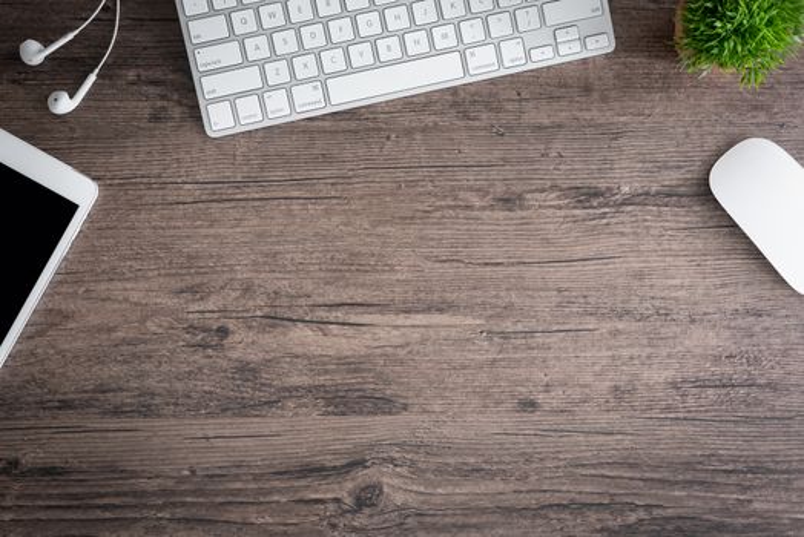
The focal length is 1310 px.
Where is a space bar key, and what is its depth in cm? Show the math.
Position in the image: (395, 79)
Endpoints: (329, 91), (462, 65)
Apparent size = √((462 − 329)² + (91 − 65)²) = 136 px
Actual size ≈ 9.2 cm
Distance = focal length × actual size / apparent size = 1310 × 9.2 / 136 = 88.6 cm
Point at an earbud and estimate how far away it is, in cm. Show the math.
Position in the image: (40, 51)
Endpoints: (20, 57), (75, 32)
Apparent size = √((75 − 20)² + (57 − 32)²) = 60 px
Actual size ≈ 4.0 cm
Distance = focal length × actual size / apparent size = 1310 × 4.0 / 60 = 87.3 cm
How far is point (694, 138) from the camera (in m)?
0.905
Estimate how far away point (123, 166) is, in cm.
88.4
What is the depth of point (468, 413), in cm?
90.1
